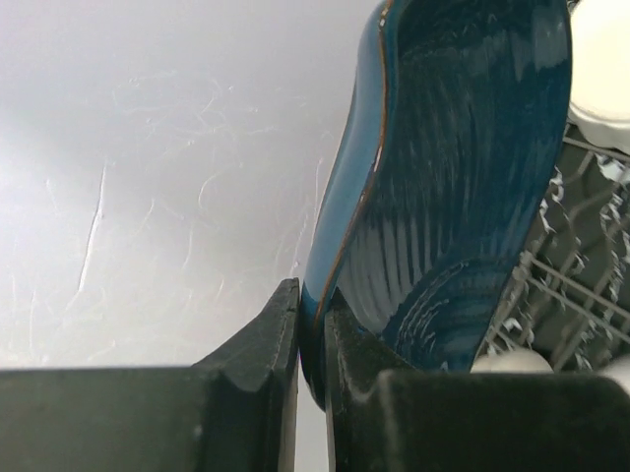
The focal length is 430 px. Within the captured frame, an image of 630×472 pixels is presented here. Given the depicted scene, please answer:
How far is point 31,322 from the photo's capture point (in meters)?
0.32

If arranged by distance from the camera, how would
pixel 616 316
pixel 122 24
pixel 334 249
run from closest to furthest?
pixel 334 249 → pixel 616 316 → pixel 122 24

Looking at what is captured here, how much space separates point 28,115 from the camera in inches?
12.23

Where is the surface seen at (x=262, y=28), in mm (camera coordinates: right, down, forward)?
(-51, -203, 416)

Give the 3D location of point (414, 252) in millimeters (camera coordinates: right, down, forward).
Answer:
(42, 7, 178)

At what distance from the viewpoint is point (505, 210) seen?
198 mm

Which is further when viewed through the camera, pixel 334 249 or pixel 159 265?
pixel 159 265

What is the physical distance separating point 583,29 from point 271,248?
0.31 meters

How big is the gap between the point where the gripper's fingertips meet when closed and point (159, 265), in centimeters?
25.7

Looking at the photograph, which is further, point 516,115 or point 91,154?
point 91,154

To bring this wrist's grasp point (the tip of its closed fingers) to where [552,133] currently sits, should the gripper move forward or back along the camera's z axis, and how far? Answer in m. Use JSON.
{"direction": "forward", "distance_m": 0.034}

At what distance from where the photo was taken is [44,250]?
0.32m

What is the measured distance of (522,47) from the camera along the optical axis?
6.00 inches

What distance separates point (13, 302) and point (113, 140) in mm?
143

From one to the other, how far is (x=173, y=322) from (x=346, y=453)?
34.5 centimetres

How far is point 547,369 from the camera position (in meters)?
0.34

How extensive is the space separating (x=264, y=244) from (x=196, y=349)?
0.12m

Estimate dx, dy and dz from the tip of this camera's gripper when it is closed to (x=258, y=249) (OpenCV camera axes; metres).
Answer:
(-0.055, -0.006, 0.273)

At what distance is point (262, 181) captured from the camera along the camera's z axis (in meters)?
0.42

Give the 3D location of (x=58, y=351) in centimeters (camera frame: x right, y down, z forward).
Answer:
(-19.8, 8.9, 32.7)

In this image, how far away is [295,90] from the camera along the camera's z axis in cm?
43.9

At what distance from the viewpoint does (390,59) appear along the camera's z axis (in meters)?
0.12

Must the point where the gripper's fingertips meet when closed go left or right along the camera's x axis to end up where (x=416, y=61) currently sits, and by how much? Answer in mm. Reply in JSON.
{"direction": "right", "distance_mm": 34}

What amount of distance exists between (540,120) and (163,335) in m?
0.33

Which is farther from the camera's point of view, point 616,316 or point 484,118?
point 616,316

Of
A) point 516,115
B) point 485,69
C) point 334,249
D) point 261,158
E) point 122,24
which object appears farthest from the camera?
point 261,158

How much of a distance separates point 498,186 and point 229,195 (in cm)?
26.9
